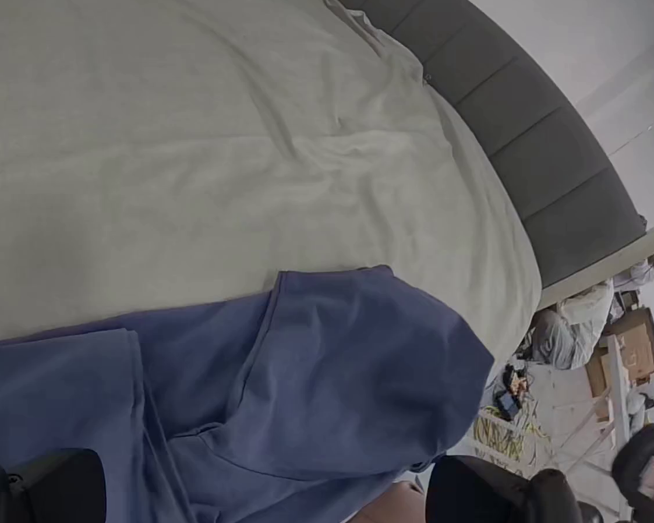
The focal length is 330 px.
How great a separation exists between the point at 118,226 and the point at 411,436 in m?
0.254

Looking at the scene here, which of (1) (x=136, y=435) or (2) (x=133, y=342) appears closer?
(1) (x=136, y=435)

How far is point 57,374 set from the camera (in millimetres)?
124

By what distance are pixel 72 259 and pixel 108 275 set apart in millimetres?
26

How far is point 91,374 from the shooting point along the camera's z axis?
0.136 m

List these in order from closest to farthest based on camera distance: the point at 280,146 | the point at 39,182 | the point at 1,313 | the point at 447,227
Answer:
1. the point at 1,313
2. the point at 39,182
3. the point at 280,146
4. the point at 447,227

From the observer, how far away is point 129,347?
0.155 m

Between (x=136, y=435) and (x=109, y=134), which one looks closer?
(x=136, y=435)

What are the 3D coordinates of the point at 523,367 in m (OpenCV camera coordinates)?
(1.129, 0.544, 1.604)

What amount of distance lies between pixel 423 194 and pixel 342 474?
1.343ft

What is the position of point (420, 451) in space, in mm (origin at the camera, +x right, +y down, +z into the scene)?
(74, 134, 210)

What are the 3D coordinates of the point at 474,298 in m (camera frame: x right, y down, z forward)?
(0.215, 0.048, 0.453)

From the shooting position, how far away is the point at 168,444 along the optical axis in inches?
5.76

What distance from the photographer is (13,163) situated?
0.154 m

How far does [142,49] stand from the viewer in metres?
0.283

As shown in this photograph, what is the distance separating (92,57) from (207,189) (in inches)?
8.04

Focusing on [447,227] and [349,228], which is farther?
[447,227]

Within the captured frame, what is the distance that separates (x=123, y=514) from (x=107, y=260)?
0.153m

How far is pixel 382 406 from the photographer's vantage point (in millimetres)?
215

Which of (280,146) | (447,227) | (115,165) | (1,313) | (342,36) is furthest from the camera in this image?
(342,36)

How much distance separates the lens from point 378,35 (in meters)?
0.764

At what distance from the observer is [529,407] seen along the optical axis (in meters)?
1.594

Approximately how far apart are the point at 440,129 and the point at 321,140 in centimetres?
40.7
